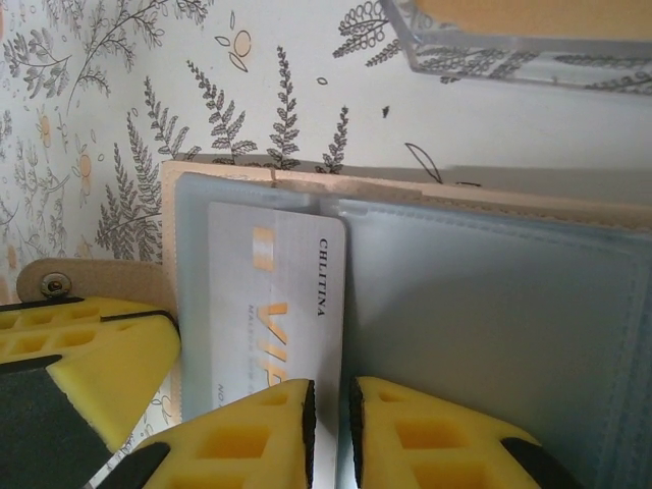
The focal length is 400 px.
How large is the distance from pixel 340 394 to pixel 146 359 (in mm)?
72

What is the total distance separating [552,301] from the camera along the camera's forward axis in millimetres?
65

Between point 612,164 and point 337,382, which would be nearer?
point 612,164

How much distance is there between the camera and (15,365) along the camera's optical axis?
107mm

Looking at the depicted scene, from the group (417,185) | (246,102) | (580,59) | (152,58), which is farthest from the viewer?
(152,58)

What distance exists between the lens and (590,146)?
65mm

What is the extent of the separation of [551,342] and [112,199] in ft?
0.590

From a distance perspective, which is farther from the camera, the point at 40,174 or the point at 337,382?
the point at 40,174

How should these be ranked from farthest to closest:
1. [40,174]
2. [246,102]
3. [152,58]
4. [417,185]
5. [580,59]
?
[40,174] → [152,58] → [246,102] → [417,185] → [580,59]

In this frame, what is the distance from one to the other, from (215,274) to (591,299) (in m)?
0.097

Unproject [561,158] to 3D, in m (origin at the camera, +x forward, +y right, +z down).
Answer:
(0.067, 0.040, -0.015)

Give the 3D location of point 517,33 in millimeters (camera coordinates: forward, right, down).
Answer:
(61, 29, -33)

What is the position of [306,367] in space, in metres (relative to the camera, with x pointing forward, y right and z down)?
(0.100, -0.006, 0.031)

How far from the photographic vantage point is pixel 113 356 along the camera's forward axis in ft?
0.393

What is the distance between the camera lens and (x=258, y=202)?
4.22 inches

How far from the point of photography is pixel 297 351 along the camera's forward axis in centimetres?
10.1

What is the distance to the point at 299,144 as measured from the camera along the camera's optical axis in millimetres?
105

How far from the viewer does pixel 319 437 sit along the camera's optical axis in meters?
0.099

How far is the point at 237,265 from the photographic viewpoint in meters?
0.114

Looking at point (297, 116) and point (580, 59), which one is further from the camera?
point (297, 116)

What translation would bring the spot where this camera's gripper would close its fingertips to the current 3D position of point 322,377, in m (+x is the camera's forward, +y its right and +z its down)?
(0.003, -0.003, -0.003)

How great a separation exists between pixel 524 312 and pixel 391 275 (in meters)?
0.025

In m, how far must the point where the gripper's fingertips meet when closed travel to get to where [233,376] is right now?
0.042

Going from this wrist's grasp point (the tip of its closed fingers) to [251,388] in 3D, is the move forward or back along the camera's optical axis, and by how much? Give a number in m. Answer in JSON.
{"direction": "forward", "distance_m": 0.024}

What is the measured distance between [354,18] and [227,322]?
0.291ft

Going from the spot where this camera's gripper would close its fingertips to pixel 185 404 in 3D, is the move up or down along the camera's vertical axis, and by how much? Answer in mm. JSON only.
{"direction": "down", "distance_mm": 25}

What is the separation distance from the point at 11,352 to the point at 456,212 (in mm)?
129
